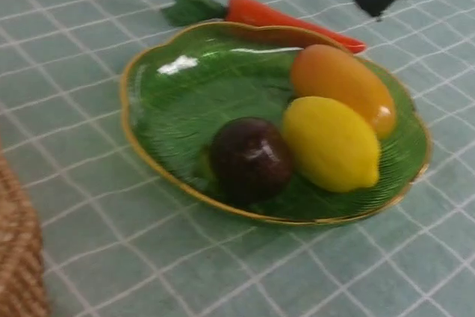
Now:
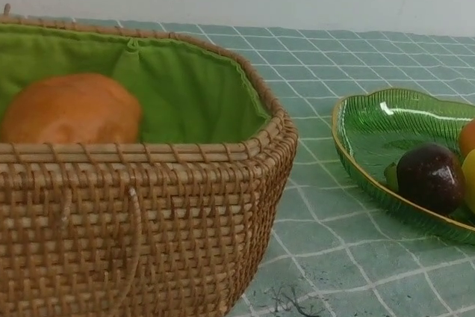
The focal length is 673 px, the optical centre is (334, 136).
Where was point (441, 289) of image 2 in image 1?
[278, 296]
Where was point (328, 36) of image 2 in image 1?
out of view
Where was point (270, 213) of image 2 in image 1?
out of view
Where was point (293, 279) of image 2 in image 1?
out of view
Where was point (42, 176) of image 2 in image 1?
out of view
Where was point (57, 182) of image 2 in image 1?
out of view
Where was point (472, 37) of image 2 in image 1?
out of view
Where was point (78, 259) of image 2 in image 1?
out of view
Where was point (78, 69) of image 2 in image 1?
out of view
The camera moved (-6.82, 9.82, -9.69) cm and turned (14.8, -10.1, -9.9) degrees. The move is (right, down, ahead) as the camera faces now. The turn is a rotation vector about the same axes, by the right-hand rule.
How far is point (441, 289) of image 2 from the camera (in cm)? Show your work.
Match in image 1: (278, 296)
Lens distortion: small
Without the rotation = (278, 296) rotated by (-14.8, 10.1, 9.9) degrees = (352, 492)
Disparity in y = 492 - 289 = 203 px
Pixels from centre = 492 - 136 = 356 px
Depth = (focal length × move down - pixels from centre × move ahead) / disparity = (673 × 9.82 - 356 × (-9.69)) / 203 = (6608.86 - (-3449.64)) / 203 = 10058.5 / 203 = 49.5 cm
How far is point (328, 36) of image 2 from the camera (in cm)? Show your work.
Match in image 1: out of view, so can't triangulate
Depth ≈ 91.4 cm
